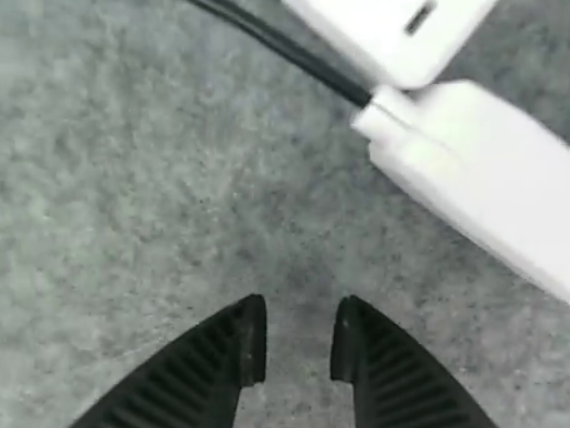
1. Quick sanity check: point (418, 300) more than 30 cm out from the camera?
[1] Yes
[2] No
2
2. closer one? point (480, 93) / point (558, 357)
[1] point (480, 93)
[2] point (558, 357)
1
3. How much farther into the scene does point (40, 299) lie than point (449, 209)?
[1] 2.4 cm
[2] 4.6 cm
1
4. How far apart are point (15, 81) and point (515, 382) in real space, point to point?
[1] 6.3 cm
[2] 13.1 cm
2
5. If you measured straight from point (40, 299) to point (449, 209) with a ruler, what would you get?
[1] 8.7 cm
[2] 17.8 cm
1
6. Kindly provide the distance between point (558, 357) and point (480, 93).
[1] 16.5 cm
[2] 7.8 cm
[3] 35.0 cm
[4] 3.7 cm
2
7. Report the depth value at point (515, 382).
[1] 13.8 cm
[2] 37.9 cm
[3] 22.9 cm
1
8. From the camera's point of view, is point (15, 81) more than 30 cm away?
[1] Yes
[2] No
2
